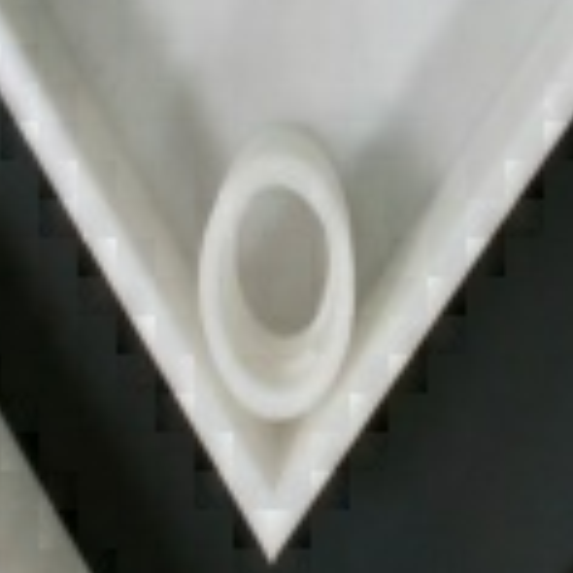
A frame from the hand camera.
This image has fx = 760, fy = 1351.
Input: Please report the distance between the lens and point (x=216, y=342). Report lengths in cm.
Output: 16.3 centimetres from the camera.
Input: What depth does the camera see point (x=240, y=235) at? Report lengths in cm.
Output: Somewhere near 18.8 centimetres.
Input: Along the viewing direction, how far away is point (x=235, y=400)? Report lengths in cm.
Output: It's about 17.0 centimetres away.
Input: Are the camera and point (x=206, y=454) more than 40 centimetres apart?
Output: No
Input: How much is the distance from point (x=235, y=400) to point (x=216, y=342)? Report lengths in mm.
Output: Somewhere around 11 millimetres.
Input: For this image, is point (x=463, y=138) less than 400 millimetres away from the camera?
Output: Yes
